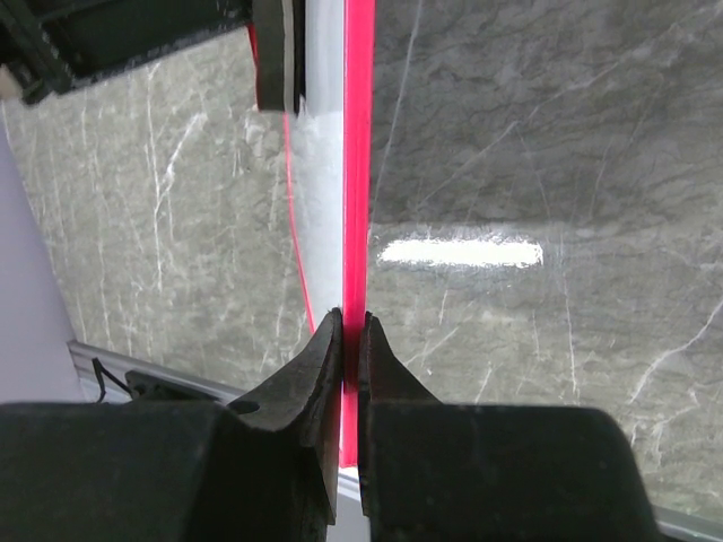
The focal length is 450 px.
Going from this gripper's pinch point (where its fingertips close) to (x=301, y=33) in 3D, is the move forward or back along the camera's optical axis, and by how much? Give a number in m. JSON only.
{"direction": "forward", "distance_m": 0.035}

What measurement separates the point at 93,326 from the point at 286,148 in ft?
1.764

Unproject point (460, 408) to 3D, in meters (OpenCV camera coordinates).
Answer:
(0.007, 0.011, 0.034)

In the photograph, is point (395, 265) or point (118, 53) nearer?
point (118, 53)

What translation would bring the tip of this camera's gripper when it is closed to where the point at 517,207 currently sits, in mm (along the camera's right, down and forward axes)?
(102, -59, 142)

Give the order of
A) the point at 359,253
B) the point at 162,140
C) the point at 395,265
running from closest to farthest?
the point at 359,253, the point at 395,265, the point at 162,140

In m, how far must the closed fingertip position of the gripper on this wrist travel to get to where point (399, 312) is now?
0.223

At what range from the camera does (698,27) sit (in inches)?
8.57

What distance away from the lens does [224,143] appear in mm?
420

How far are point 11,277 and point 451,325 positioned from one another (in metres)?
0.730

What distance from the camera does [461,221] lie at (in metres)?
0.316

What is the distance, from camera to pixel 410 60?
0.300 meters

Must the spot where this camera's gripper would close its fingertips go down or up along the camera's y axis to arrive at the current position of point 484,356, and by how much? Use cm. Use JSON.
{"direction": "down", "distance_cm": 4.8}

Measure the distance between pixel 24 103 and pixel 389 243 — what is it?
0.798ft

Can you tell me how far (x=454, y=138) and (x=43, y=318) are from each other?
0.775 metres

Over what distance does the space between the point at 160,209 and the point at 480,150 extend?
0.381 metres

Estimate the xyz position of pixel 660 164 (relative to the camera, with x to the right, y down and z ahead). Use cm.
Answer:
(16.0, -5.8, 24.3)

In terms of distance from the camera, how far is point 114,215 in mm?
567

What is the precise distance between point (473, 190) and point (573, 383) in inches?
5.96

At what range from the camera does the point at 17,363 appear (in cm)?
72.0

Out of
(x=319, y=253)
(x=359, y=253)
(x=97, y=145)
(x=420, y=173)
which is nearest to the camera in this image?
(x=359, y=253)

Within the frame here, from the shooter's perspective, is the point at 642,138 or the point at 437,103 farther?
the point at 437,103

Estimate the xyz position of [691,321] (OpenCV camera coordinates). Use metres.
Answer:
(0.189, 0.031, 0.257)

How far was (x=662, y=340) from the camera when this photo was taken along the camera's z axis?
0.269m

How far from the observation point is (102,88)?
0.499 meters

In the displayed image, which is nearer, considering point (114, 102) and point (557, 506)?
point (557, 506)

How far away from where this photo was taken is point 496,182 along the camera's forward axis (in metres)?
0.294
